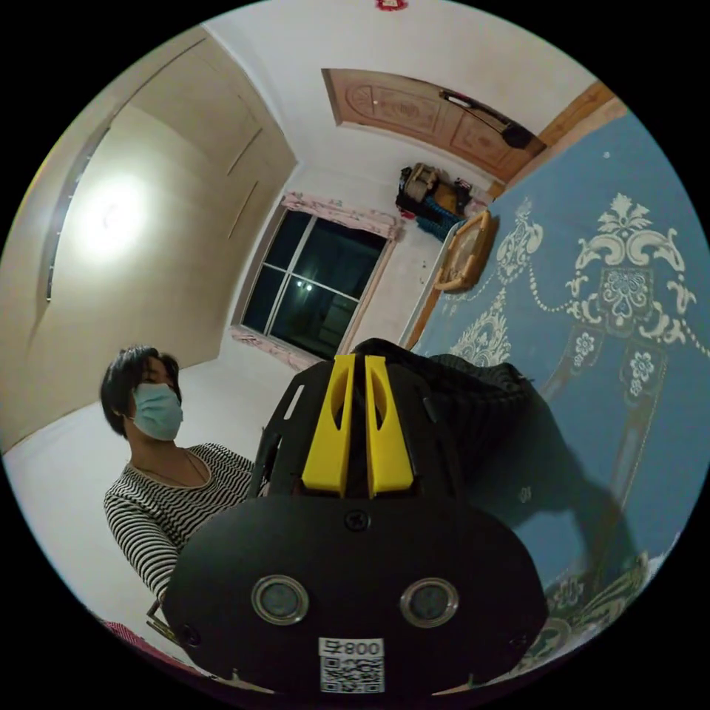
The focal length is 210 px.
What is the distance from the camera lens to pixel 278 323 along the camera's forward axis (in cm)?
388.7

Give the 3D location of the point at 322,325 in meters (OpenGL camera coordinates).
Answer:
(-0.650, 0.674, -3.808)

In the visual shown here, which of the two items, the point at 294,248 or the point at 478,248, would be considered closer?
the point at 478,248

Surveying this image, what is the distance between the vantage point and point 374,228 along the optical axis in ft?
9.738

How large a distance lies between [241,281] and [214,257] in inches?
33.58

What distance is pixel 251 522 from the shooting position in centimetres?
4.1

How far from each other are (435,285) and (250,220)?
354.3 centimetres

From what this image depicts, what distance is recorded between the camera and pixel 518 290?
1.439 feet

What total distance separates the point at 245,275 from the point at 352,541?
4287mm

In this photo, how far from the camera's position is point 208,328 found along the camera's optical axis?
323.8 cm

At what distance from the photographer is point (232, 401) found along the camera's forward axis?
2998 mm

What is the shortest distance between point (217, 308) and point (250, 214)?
5.849 feet

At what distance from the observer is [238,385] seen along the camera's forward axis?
135.15 inches

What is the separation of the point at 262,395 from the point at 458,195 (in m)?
4.476

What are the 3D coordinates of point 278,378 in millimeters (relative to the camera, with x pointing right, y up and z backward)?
(-1480, -322, -3744)

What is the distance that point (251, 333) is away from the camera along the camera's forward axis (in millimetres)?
3738

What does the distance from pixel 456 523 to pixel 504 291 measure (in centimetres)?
66.8

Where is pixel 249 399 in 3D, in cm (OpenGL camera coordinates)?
(-186.1, -65.5, -328.9)

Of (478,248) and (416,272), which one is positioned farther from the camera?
(416,272)

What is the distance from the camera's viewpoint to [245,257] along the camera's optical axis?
3.262 m

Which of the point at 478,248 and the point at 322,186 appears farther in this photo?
the point at 322,186
